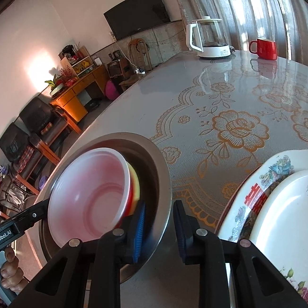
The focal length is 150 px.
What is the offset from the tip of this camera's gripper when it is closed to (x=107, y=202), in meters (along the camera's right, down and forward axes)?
(-0.060, 0.008, 0.028)

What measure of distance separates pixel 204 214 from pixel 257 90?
0.281 m

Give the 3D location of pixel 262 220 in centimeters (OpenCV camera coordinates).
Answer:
(7.6, 4.5, 7.2)

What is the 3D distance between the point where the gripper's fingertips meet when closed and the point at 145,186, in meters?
0.022

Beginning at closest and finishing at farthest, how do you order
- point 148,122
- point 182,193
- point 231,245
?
point 231,245, point 182,193, point 148,122

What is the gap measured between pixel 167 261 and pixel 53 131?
98.39 inches

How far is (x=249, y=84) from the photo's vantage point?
0.835 ft

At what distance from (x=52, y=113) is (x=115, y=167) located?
2.708 metres

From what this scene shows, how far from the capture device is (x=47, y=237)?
4.32 inches

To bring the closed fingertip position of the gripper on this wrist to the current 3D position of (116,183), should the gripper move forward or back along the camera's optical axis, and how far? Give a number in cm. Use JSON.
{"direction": "forward", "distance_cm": 3.2}

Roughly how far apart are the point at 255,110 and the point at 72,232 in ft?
1.041

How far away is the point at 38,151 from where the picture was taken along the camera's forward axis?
172.6cm

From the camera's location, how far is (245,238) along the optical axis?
7.4cm

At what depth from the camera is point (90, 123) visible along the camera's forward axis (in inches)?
89.80

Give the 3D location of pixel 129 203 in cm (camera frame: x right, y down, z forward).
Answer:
(-1.9, 3.7, 10.5)

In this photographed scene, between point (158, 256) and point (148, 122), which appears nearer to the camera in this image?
point (158, 256)

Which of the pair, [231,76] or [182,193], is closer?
[182,193]

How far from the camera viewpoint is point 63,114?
2032 millimetres

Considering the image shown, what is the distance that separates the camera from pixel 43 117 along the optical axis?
1.949m

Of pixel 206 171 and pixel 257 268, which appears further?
pixel 206 171

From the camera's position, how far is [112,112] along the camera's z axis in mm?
351

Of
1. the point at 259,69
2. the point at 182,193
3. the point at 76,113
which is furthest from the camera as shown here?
the point at 76,113

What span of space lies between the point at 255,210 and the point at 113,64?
2.696 m

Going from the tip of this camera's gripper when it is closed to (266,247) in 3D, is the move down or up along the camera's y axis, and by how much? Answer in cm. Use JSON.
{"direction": "down", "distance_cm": 2.6}

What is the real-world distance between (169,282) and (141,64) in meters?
2.387

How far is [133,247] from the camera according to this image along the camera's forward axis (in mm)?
62

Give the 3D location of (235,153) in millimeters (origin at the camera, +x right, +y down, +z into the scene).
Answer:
(101, -3, 162)
